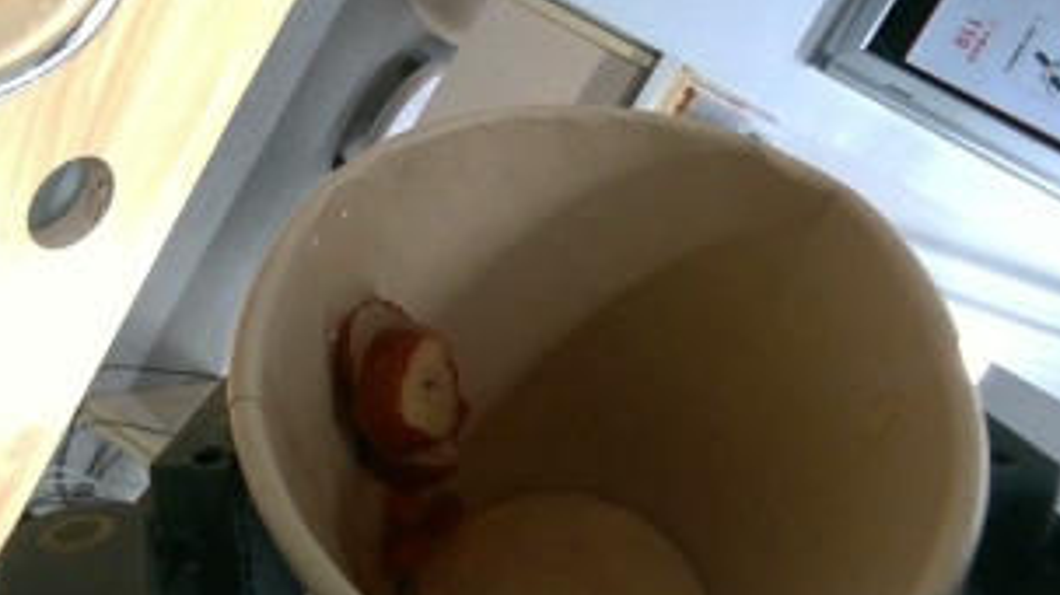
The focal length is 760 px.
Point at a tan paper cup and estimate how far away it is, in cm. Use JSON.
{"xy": [718, 481], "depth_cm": 13.7}
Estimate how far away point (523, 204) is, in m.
0.115
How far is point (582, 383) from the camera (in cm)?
15.1
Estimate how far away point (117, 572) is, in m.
0.060
